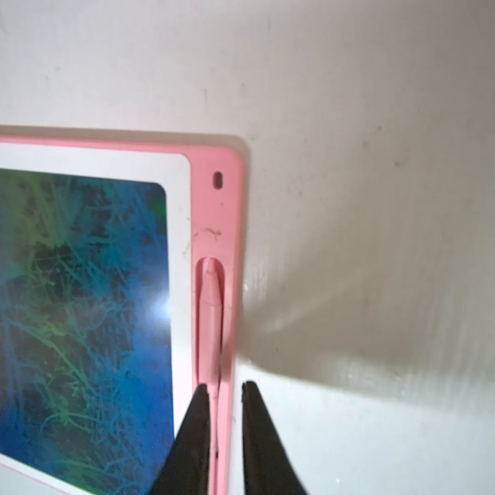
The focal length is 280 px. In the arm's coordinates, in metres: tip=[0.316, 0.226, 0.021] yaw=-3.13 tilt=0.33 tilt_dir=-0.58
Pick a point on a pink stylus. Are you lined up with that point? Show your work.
Pink stylus: at (210, 309)
Spot straight below the gripper: (229, 378)
Error right in the picture ≈ -0.006 m
Error up in the picture ≈ 0.028 m
Picture right, in the arm's axes = (cos(yaw), sin(yaw)) = (cos(-3.13), sin(-3.13)) = (-1.000, -0.012)
Picture up, in the arm's axes = (-sin(yaw), cos(yaw)) = (0.012, -1.000)
Move = error right × picture right + error up × picture up = -0.006 × (-1.000, -0.012) + 0.028 × (0.012, -1.000) = (0.006, -0.028) m
New position = tip + move = (0.316, 0.226) + (0.006, -0.028) = (0.322, 0.198) m
Distance to move = √(0.006² + (-0.028)²) = 0.029 m
Lined up (within 0.02 m)? 0.029 ≥ 0.02, so no
